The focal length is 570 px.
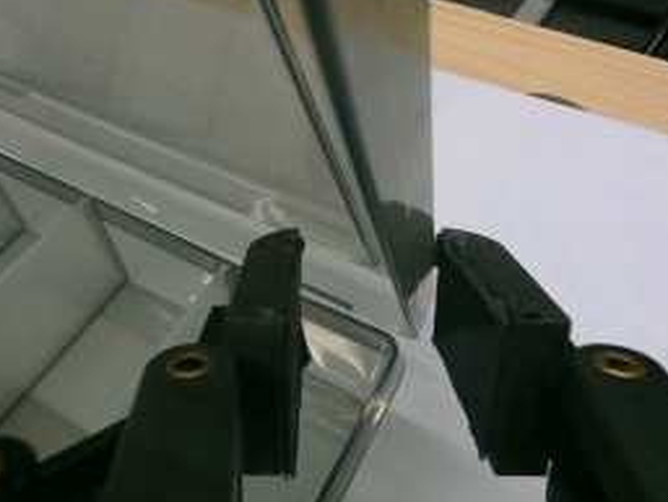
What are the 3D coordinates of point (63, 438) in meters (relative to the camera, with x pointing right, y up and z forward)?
(-0.076, -0.053, 0.158)

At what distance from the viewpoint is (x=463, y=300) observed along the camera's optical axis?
0.088 metres

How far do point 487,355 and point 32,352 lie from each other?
0.137 metres

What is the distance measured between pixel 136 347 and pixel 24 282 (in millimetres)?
41

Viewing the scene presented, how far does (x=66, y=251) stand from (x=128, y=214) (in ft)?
0.071

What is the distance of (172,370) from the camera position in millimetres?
67

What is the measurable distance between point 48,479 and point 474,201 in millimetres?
179

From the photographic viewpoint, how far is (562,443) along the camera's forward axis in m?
0.072

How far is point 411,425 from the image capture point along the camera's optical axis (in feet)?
0.533

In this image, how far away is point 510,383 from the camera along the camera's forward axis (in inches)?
2.92

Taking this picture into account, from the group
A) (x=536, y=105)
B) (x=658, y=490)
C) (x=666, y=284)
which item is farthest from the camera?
(x=536, y=105)

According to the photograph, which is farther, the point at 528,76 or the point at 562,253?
the point at 528,76

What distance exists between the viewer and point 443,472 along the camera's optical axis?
15.5cm

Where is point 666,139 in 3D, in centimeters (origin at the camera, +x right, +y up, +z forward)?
(13.4, 4.5, 22.9)

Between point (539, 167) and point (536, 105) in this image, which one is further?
point (536, 105)

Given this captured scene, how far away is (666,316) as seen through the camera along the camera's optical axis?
183 mm

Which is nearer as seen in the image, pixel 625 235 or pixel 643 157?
pixel 625 235

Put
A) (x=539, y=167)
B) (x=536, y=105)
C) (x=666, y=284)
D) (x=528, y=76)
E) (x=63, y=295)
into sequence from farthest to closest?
(x=528, y=76)
(x=536, y=105)
(x=539, y=167)
(x=666, y=284)
(x=63, y=295)

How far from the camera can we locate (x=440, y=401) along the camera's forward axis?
16.7cm

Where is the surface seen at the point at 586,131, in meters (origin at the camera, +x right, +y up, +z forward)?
(0.104, 0.049, 0.233)

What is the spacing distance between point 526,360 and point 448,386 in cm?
10.0

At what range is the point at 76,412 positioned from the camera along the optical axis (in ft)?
0.531

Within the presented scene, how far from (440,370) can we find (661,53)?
2.472 ft
